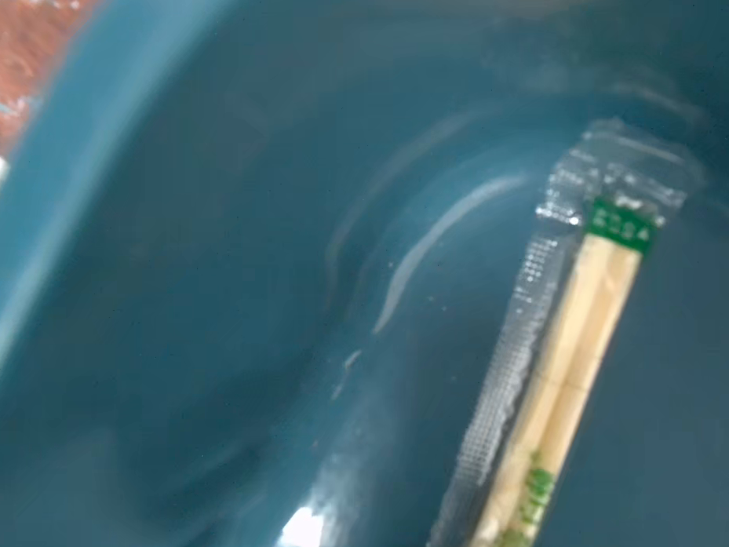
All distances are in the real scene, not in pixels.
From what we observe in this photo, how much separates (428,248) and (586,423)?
1.49 inches

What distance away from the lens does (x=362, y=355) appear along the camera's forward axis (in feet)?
0.301

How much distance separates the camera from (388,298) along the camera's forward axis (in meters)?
0.090

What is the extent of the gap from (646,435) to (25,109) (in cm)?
12.3

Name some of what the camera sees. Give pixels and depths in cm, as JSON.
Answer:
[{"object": "paired disposable chopsticks", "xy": [580, 337], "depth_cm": 7.6}]

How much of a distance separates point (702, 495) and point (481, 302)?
0.048m

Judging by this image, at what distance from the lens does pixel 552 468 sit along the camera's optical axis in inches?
3.10

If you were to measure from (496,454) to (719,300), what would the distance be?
0.143ft

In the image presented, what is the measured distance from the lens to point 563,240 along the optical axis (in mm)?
82

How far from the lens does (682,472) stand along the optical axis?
80 mm

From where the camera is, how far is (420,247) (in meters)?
0.087

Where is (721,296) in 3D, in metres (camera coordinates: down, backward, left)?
(0.003, -0.077, -0.058)

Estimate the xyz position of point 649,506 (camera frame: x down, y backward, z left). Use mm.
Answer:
(37, -82, -48)

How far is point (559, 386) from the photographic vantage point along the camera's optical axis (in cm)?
7.7

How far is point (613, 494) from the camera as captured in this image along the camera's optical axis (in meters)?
0.083
